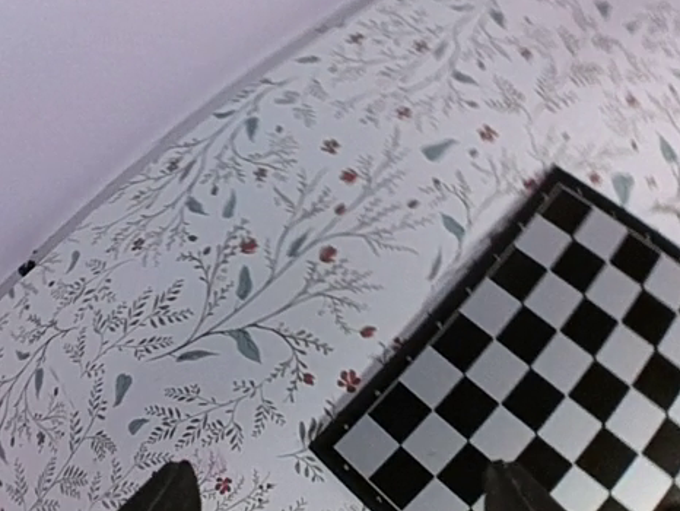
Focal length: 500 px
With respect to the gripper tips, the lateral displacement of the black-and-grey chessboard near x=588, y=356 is 16 cm right.
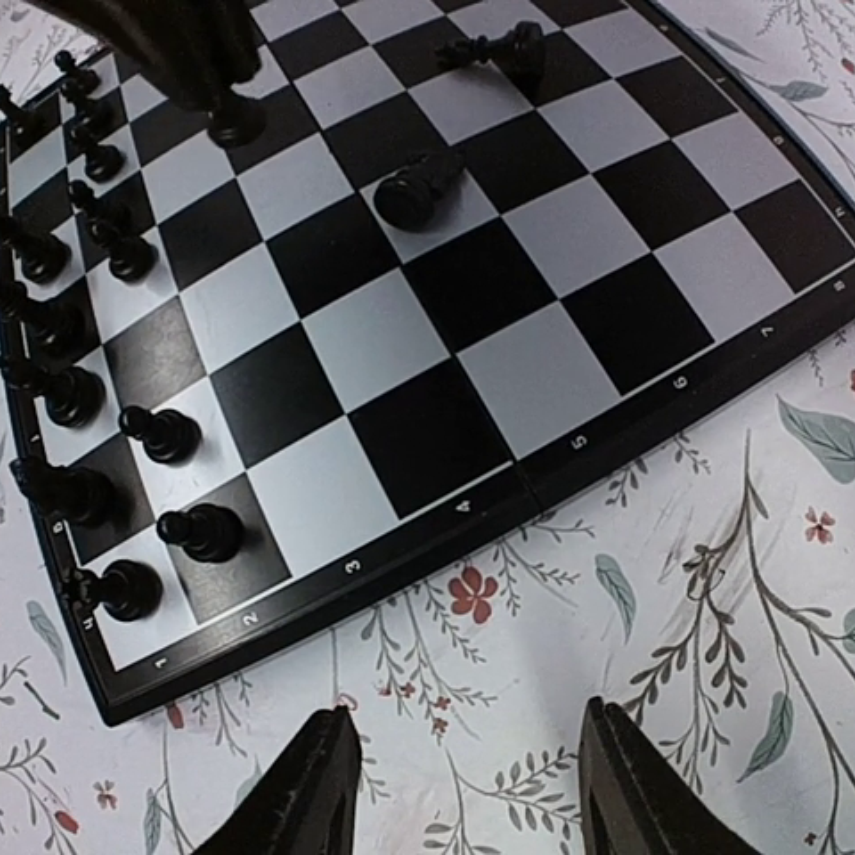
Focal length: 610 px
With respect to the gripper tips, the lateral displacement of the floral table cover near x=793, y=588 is 9 cm right.
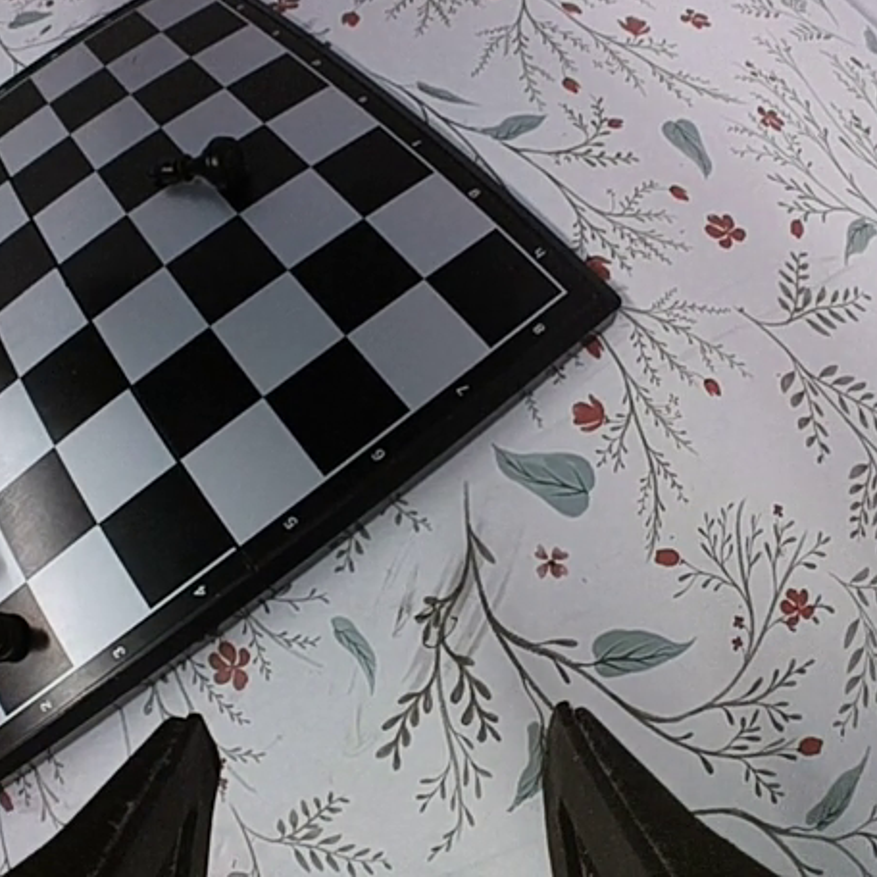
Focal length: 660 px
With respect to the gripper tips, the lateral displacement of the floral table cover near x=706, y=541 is 11 cm right.
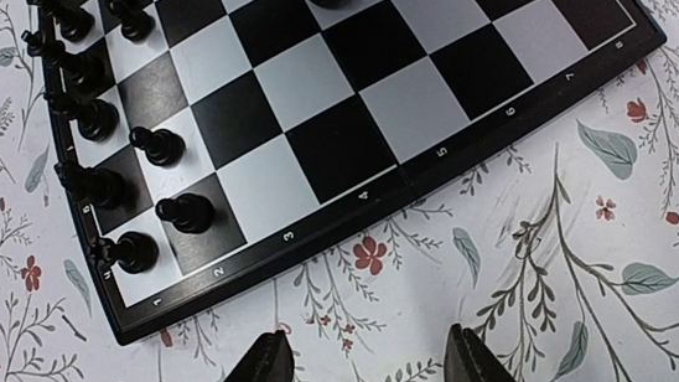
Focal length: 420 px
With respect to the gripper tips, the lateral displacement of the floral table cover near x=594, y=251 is 10 cm right.
